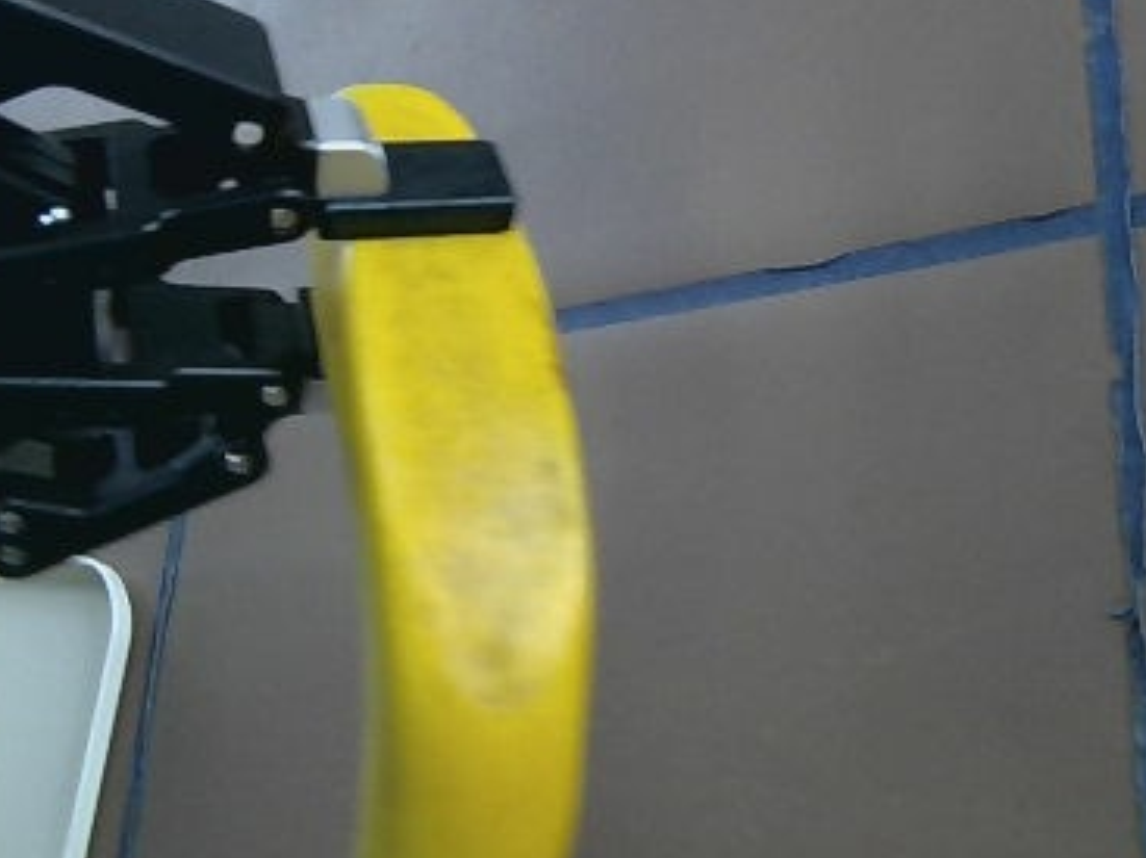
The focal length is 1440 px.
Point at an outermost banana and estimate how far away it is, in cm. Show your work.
Pixel: (441, 747)
Opposite edges: (370, 632), (592, 625)
Size in the image = √((592 - 370)² + (632 - 625)²) = 222 px
True size ≈ 3.6 cm
Distance from the camera = focal length · true size / size in the image = 1440 · 3.6 / 222 = 23.4 cm
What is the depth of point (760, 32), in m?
0.507
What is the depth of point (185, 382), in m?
0.271
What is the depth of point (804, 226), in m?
0.471
